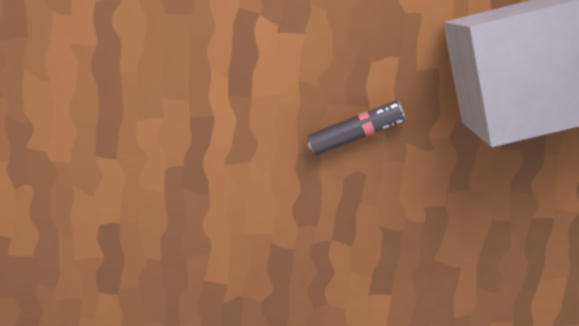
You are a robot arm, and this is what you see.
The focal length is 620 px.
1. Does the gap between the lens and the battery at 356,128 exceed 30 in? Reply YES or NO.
NO.
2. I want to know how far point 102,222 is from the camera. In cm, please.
30.5 cm, roughly.
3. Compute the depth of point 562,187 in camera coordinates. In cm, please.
I'd say 29.1 cm.
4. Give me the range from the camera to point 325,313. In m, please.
0.313 m.
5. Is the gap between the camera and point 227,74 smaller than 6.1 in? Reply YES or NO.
NO.
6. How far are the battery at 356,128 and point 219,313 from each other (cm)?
I get 11.8 cm.
